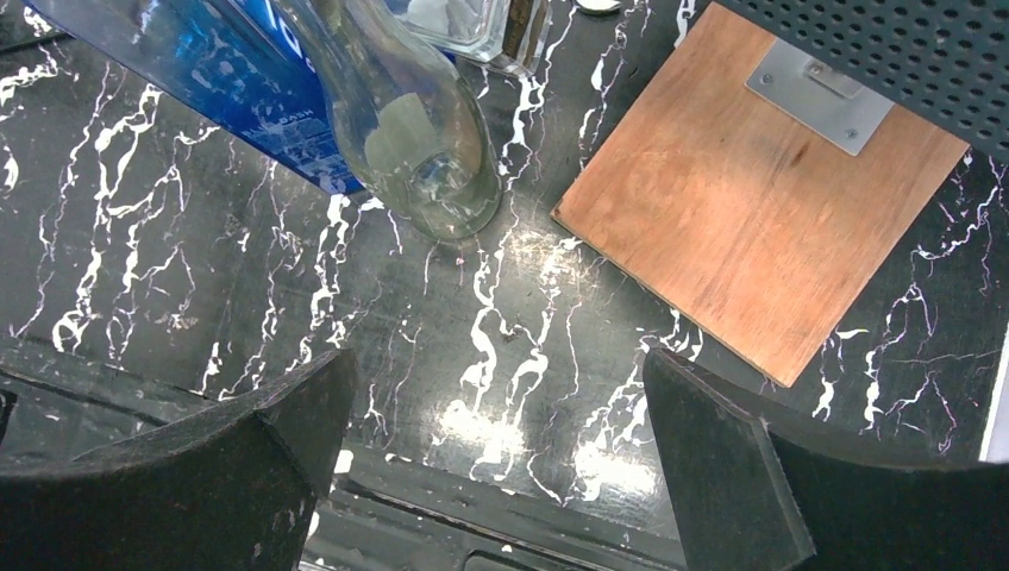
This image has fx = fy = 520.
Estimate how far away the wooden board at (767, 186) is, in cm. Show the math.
True size ≈ 21.9 cm
Edge pixels: (642, 94), (877, 268)
Size in the image = √((877 - 642)² + (268 - 94)²) = 292 px
Distance = focal length × true size / size in the image = 520 × 21.9 / 292 = 39.0 cm
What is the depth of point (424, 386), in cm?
41.0
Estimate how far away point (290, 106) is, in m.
0.278
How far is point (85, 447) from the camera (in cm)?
42.9
